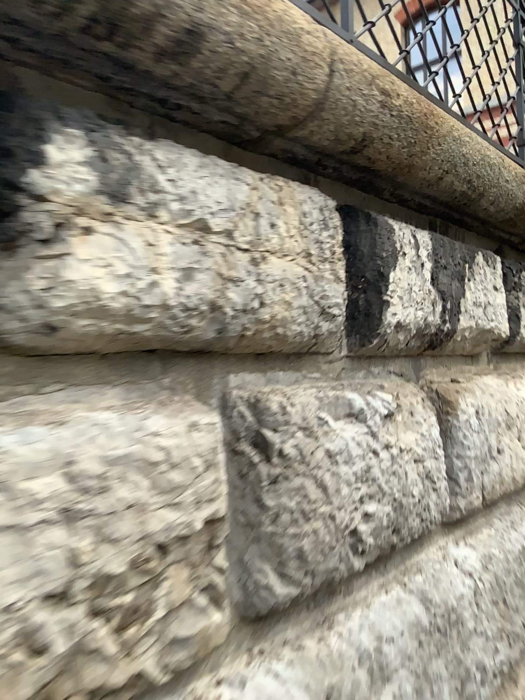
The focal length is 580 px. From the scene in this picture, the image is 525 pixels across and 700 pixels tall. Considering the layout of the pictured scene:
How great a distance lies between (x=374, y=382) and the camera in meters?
1.33

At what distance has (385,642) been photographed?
1111 mm

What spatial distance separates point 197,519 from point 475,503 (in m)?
1.03

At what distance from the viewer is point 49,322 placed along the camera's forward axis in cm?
73

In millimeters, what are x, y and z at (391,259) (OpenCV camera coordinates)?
(297, -189, 1336)

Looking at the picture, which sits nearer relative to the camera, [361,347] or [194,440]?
[194,440]

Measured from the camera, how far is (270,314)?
101 cm

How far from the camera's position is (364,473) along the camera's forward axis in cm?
114

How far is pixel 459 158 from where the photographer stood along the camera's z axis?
1.44 meters

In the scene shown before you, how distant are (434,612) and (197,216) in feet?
3.21

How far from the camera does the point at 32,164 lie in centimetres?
72

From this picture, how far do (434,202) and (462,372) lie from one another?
0.50 metres

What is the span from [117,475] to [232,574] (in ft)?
1.05

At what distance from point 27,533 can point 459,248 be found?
1.37m

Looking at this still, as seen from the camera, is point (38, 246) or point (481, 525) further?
point (481, 525)

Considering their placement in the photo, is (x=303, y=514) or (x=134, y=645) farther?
(x=303, y=514)

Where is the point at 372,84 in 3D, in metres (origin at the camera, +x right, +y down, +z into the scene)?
(0.20, -0.48, 1.08)

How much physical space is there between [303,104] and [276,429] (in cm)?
55

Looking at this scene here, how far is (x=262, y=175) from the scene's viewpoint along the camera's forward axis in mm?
1022

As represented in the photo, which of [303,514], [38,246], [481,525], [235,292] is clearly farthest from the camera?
[481,525]

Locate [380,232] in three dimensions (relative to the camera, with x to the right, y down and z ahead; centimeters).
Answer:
(27, -25, 130)

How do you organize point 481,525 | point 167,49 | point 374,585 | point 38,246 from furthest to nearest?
point 481,525, point 374,585, point 167,49, point 38,246

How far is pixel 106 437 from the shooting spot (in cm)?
72
